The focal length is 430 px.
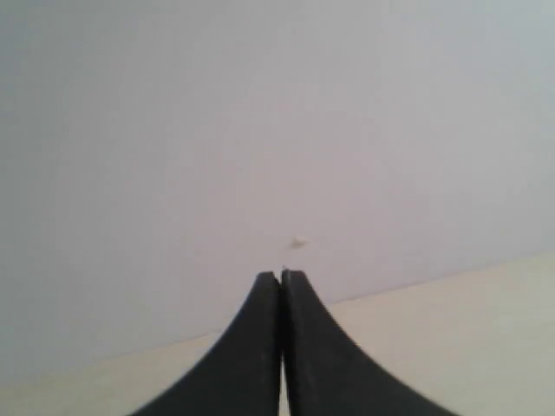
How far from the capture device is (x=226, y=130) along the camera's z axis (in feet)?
2.113

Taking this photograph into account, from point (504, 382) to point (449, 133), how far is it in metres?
0.369

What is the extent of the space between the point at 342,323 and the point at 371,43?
0.442 m

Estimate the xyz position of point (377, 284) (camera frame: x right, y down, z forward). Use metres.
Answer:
(0.177, 0.168, 0.747)

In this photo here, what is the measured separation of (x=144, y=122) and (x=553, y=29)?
2.120ft

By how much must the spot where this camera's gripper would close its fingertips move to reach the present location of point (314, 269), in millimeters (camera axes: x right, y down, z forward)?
(63, 105, 603)

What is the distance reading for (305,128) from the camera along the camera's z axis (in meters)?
0.659

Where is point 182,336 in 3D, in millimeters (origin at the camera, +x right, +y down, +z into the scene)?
(-155, 246, 714)

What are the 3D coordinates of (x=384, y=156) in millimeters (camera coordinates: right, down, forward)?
(175, -52, 688)

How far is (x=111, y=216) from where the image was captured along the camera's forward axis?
653 mm

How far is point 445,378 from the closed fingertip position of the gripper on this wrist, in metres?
0.504

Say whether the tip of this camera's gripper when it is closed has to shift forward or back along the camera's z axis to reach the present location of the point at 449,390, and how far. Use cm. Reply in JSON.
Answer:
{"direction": "forward", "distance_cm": 38.9}

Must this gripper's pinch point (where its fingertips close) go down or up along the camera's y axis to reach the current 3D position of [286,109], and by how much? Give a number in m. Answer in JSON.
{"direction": "up", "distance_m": 0.152}

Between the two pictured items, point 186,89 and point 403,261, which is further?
point 403,261

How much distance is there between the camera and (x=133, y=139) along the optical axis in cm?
63.0

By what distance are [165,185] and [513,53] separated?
579mm

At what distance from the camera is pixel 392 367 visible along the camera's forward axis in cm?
56.9

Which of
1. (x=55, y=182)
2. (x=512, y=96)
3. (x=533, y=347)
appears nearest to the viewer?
(x=533, y=347)

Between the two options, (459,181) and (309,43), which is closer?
(309,43)

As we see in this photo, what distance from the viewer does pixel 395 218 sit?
0.719 meters

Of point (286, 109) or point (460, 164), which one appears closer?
point (286, 109)

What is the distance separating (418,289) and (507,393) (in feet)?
0.921

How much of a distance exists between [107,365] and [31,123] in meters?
0.398

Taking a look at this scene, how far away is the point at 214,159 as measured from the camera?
2.143 feet

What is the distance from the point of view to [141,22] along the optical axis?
0.592 metres

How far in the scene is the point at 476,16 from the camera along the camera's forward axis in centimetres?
65.2

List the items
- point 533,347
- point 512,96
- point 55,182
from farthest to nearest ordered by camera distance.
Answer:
point 512,96
point 55,182
point 533,347
